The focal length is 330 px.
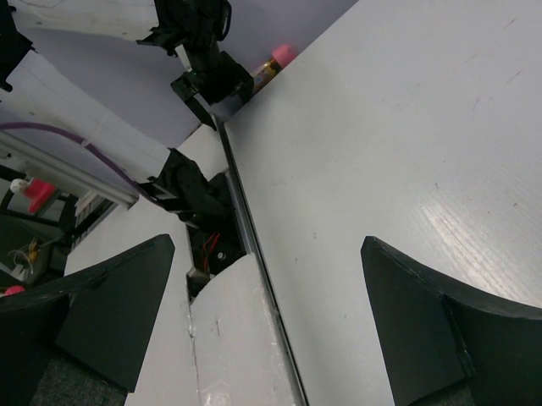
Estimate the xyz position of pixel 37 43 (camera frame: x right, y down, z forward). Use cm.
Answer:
(-42.1, -27.5, 57.5)

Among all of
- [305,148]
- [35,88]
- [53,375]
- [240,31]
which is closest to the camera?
[53,375]

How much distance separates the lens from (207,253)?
0.546 metres

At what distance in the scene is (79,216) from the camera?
3.342 ft

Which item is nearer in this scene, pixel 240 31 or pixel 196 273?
pixel 196 273

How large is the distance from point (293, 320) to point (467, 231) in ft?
0.716

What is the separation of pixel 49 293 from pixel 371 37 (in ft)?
1.965

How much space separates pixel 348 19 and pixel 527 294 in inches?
21.68

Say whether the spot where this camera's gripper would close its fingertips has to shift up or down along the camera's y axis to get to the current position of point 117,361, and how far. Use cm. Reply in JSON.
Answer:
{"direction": "down", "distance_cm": 3.0}

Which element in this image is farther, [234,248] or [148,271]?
[234,248]

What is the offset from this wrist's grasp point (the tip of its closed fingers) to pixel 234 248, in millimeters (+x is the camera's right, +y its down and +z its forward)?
(-62, 55, 365)

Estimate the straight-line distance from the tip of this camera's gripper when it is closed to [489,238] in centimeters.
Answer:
26.5

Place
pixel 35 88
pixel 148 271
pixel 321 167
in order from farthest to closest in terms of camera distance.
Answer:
pixel 321 167
pixel 35 88
pixel 148 271

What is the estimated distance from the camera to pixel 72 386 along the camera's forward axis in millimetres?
80

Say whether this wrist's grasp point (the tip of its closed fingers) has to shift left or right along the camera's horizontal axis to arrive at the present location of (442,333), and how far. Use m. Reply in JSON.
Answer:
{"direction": "right", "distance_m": 0.044}

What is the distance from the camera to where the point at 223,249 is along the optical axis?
52.7 centimetres

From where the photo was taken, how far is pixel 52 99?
370 mm

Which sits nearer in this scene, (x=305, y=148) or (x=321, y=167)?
(x=321, y=167)

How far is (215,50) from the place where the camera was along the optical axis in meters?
0.556

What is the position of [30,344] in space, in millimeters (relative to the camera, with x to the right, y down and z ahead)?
(-50, 29, 66)

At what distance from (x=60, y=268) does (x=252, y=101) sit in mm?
2167

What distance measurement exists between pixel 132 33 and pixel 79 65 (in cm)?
24.2

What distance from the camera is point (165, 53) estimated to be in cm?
64.4

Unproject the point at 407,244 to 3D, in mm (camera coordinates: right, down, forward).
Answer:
(140, 48, 359)

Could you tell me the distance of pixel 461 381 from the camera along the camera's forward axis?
6.9 centimetres

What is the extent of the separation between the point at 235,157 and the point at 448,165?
1.270 ft

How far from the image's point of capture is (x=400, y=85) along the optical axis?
46.9 cm
